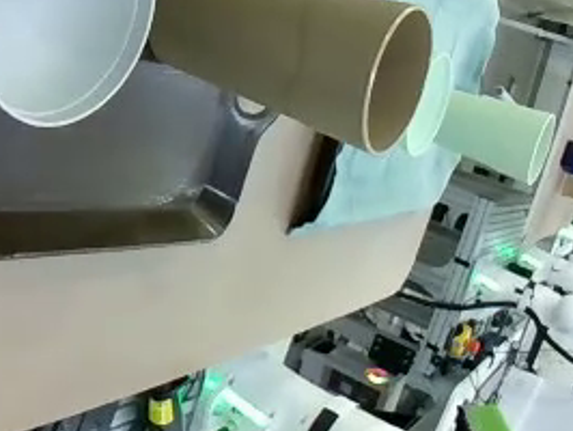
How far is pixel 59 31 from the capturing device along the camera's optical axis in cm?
39.7

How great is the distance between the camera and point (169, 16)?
1.609 ft

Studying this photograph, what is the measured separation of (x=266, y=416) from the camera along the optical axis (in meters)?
1.13

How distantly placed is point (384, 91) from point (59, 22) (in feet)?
0.67

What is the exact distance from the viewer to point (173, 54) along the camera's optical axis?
49.8 cm

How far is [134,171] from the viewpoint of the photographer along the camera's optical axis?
60.0cm

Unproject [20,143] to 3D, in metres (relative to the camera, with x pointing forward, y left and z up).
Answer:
(0.464, 0.164, 0.044)

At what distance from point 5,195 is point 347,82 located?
22.6 cm

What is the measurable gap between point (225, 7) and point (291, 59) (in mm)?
62

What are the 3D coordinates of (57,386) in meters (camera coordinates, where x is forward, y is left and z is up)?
(0.622, 0.188, -0.145)

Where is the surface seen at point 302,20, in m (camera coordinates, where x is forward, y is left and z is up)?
(0.438, -0.010, 0.111)

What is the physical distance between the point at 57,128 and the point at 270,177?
12.83 inches

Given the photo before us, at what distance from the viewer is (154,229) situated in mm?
612

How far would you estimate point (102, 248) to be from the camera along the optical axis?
0.55 meters

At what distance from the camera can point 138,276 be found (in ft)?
2.22

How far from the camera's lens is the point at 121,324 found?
67.9 cm
